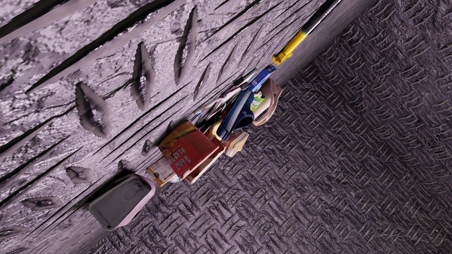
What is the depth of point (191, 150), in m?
0.800
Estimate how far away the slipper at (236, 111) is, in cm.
108.0
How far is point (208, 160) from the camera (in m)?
1.050
